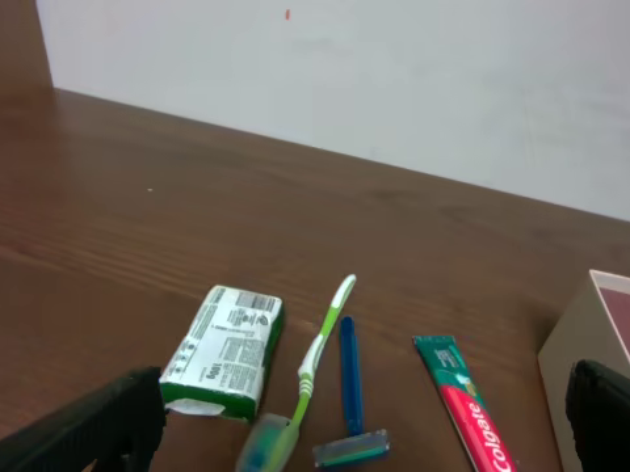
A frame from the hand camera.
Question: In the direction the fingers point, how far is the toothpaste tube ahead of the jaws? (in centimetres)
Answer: 11.9

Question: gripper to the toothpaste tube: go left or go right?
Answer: right

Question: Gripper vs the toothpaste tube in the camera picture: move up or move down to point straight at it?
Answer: down

